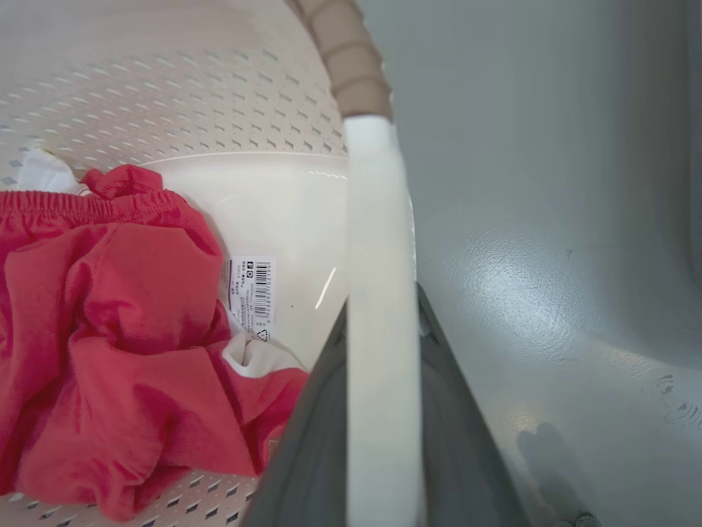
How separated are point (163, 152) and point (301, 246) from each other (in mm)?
90

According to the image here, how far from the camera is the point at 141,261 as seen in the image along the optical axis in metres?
0.163

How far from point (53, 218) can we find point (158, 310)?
0.209ft

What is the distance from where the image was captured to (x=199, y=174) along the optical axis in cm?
20.5

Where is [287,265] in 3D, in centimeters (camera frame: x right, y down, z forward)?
(-3.5, 0.1, 20.5)

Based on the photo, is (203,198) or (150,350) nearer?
(150,350)

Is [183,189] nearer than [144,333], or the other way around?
[144,333]

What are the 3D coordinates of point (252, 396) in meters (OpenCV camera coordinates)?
(-0.046, 0.063, 0.170)

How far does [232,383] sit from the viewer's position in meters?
0.171

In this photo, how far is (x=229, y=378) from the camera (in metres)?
0.171

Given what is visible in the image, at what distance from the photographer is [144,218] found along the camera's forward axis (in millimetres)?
182

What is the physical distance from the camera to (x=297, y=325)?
0.671 feet

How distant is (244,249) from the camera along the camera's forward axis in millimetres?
206

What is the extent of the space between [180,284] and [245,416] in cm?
6.9

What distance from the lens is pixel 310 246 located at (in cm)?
20.4

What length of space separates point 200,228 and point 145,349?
0.068m

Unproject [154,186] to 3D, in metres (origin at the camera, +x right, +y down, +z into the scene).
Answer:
(-0.105, -0.041, 0.197)

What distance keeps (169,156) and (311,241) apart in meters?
0.091

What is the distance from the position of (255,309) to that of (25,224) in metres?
0.109

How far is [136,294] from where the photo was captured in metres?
0.157
